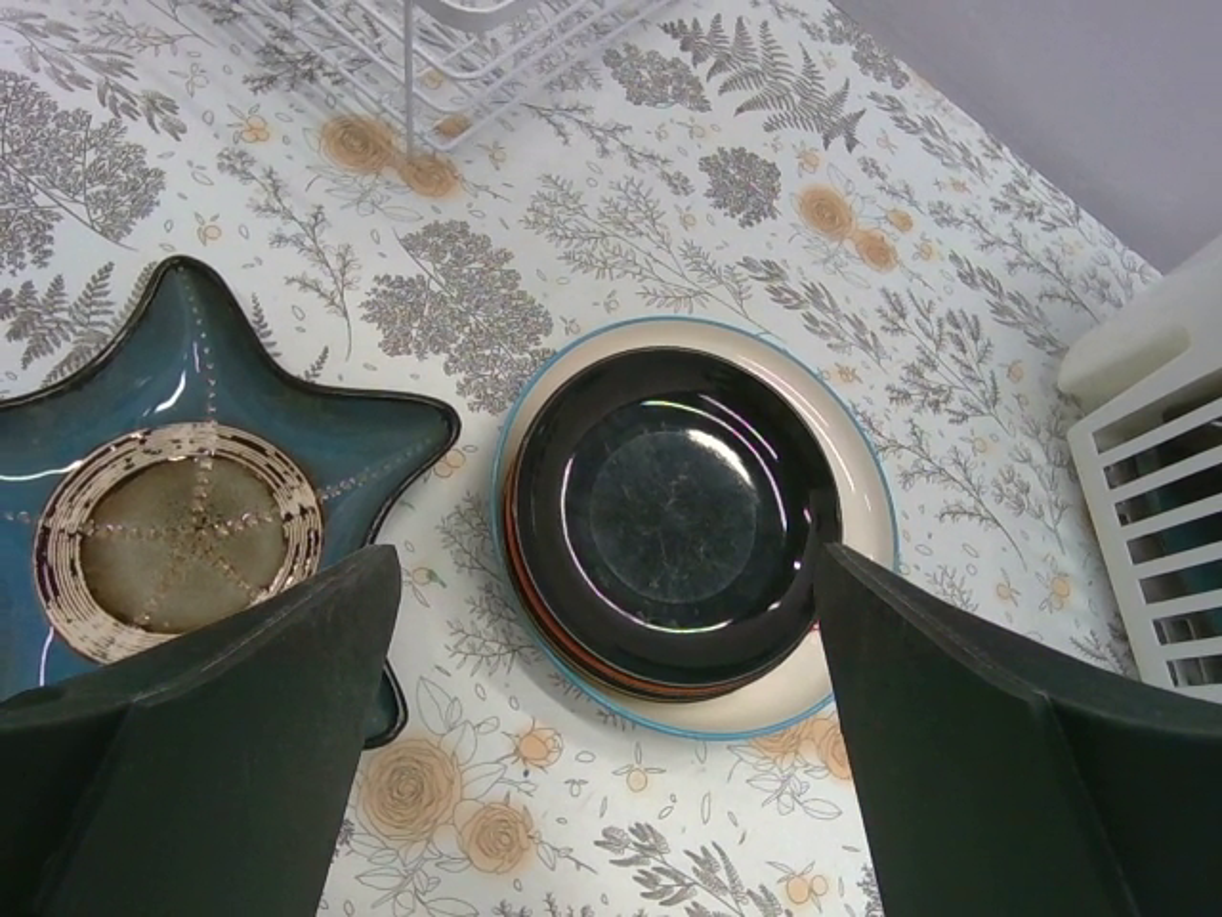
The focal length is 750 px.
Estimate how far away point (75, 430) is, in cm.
29.7
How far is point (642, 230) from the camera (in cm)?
43.8
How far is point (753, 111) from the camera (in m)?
0.50
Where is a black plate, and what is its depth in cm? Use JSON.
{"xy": [676, 505], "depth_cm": 33.7}
